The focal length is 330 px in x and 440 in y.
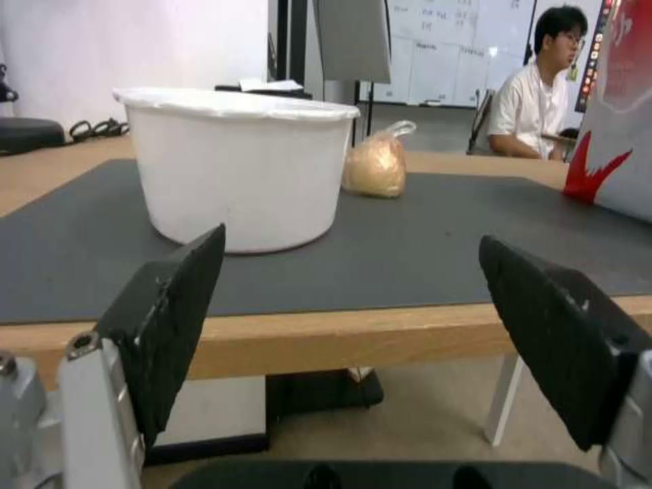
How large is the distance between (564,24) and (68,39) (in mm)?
2259

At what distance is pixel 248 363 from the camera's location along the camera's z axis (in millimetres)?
220

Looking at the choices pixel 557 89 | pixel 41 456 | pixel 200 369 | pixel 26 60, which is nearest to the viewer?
pixel 41 456

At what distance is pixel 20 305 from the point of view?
0.21m

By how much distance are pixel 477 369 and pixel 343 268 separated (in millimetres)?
1425

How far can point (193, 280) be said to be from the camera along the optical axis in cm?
10.3

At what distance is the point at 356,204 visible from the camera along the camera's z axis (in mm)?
437

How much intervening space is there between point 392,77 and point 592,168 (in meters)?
2.44

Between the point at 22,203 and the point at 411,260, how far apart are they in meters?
0.41

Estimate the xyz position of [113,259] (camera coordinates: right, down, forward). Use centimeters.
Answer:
(-17.4, 0.8, 26.6)

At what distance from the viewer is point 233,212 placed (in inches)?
10.49

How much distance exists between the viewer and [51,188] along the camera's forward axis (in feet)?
1.29

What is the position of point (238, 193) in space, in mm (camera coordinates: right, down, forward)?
(-70, -31, 260)

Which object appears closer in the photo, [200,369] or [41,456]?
[41,456]

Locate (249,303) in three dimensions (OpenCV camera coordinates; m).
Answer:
(-0.055, 0.031, 0.236)

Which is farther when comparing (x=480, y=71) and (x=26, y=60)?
(x=480, y=71)

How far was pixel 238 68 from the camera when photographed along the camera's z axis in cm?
76.4

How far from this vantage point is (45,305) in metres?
0.21

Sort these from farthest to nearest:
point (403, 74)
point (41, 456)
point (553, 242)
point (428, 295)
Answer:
point (403, 74) > point (553, 242) > point (428, 295) > point (41, 456)

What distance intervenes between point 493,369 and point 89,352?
5.525 ft

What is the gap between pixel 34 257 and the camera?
256mm

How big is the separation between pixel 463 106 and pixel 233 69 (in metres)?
2.70
